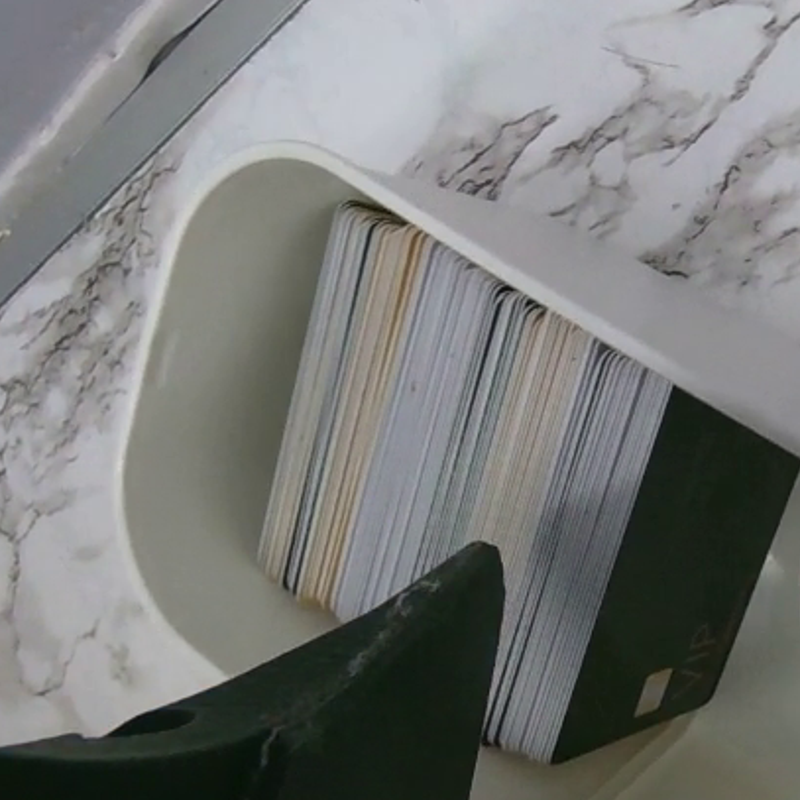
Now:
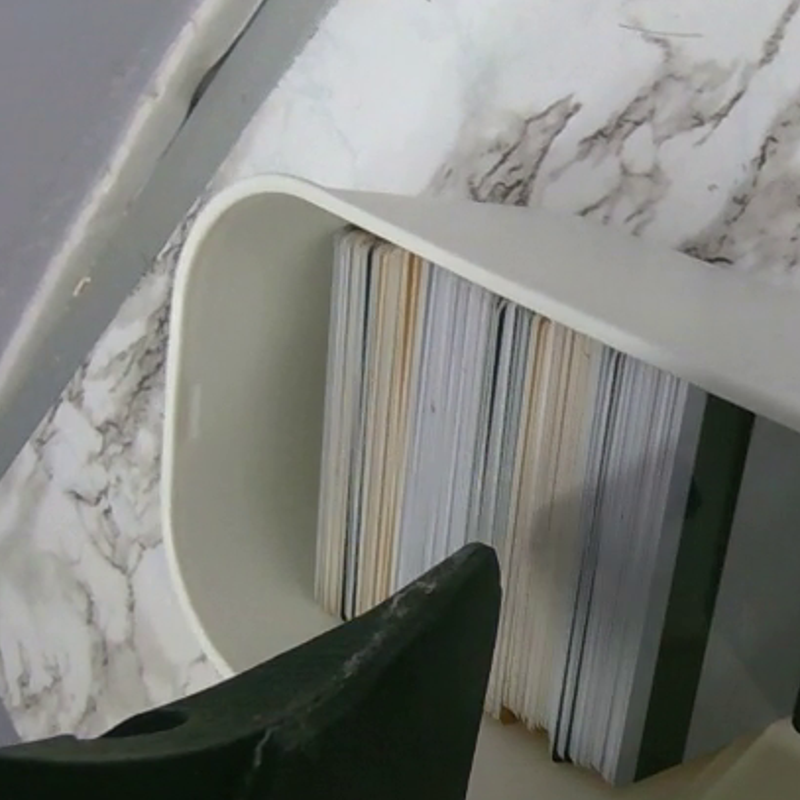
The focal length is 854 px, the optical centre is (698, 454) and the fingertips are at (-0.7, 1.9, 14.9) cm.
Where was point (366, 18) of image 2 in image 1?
[350, 9]
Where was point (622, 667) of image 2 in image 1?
[565, 658]
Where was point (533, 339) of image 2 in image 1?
[527, 329]
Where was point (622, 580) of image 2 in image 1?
[577, 573]
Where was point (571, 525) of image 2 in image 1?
[534, 515]
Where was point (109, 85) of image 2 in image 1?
[63, 38]
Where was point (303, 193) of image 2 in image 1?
[323, 162]
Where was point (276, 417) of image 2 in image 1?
[235, 381]
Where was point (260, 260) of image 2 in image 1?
[256, 223]
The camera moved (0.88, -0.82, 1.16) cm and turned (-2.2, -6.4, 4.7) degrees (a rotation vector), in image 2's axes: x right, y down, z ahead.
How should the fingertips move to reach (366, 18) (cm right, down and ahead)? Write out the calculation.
In image 1: (350, 9)
Lens distortion: small
With the camera's turn undone = (350, 9) rotated by (2.2, 6.4, -4.7) degrees = (416, 11)
Shift in x = 416 - 366 = 50 px
Pixels from centre = 416 - 698 = -282 px
Depth = (focal length · move right - pixels from centre · move ahead) / shift = (854 · 0.88 - (-282) · 1.16) / 50 = (751.52 - (-327.12)) / 50 = 1078.64 / 50 = 21.6 cm
Right of the camera ≈ -8.5 cm
Down from the camera ≈ -11.2 cm
From the fingertips = (right, down, depth) - fingertips = (-8.5, -11.2, 21.6) - (-0.7, 1.9, 14.9) = (-7.8, -13.1, 6.7) cm
Is that point where the fingertips would close? no
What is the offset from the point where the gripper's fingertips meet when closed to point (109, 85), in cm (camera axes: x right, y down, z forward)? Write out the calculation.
In image 1: (63, 38)
Lens distortion: small
With the camera's turn undone = (63, 38) rotated by (2.2, 6.4, -4.7) degrees = (160, 77)
Shift in x = 160 - 109 = 51 px
Pixels from centre = 160 - 698 = -538 px
Depth = (focal length · move right - pixels from centre · move ahead) / shift = (854 · 0.88 - (-538) · 1.16) / 51 = (751.52 - (-624.08)) / 51 = 1375.6 / 51 = 27.0 cm
Right of the camera ≈ -18.9 cm
Down from the camera ≈ -11.9 cm
From the fingertips = (right, down, depth) - fingertips = (-18.9, -11.9, 27.0) - (-0.7, 1.9, 14.9) = (-18.2, -13.8, 12.1) cm
Is that point where the fingertips would close? no
